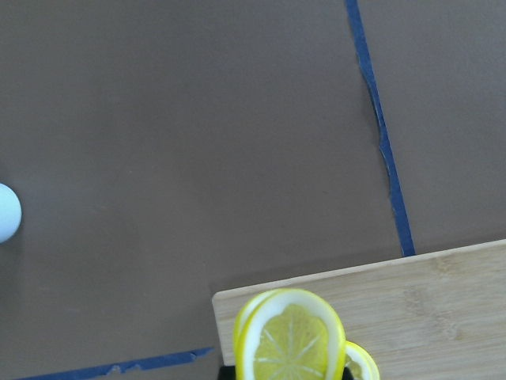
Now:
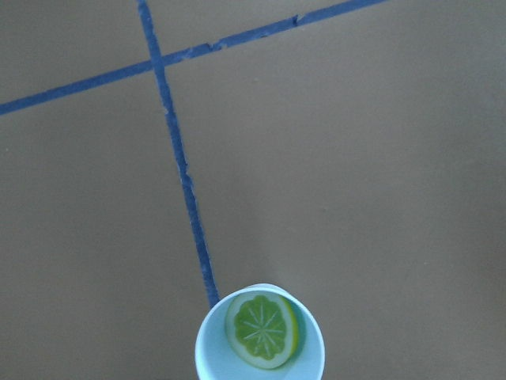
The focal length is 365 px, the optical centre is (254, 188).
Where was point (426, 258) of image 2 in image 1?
[132, 167]
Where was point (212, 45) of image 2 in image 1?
out of view
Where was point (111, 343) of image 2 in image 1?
out of view
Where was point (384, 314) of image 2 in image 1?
[93, 214]
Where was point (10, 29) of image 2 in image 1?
out of view
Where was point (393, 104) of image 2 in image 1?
[120, 27]
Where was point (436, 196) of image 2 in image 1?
[146, 112]
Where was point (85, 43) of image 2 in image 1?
out of view
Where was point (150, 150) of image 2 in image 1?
out of view
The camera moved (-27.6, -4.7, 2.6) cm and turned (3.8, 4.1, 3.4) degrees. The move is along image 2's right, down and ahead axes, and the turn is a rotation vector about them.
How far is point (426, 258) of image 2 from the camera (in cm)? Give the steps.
Same point in image 1: (132, 167)
Lens distortion: small
Corrected for the turn = (132, 167) rotated by (-3.8, -4.1, -3.4) degrees = (102, 199)
Parallax in x = 102 - 426 = -324 px
Pixels from centre = 102 - 254 = -152 px
Depth = (focal length * move right - pixels from centre * move ahead) / parallax = (365 * (-27.6) - (-152) * 2.6) / (-324) = (-10074 - (-395.2)) / (-324) = -9678.8 / (-324) = 29.9 cm
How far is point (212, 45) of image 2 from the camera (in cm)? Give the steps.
Same point in image 1: out of view, so can't triangulate
Depth ~ 32.7 cm
